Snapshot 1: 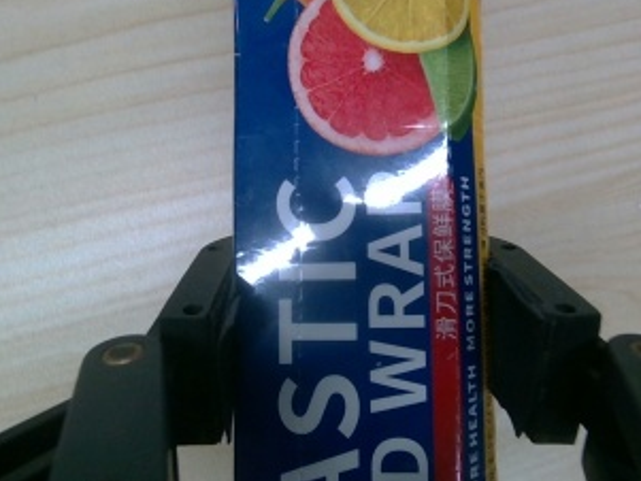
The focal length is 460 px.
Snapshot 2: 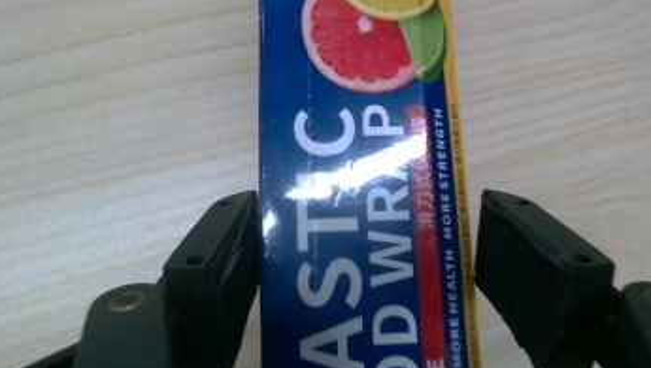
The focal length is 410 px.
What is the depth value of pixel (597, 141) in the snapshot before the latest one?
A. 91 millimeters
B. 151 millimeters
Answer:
B
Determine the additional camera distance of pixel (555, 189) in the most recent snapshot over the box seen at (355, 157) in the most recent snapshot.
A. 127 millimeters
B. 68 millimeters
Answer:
B
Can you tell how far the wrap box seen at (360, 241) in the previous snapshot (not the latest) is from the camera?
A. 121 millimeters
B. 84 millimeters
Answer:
B
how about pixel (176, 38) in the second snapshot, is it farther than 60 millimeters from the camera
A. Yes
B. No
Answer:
A
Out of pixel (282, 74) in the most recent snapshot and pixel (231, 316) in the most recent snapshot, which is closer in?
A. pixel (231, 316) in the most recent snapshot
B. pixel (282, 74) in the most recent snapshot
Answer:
A
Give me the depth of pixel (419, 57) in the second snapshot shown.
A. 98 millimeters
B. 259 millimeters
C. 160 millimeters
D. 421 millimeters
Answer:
A
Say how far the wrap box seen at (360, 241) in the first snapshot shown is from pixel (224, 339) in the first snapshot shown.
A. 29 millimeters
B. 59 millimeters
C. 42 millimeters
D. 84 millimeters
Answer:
A
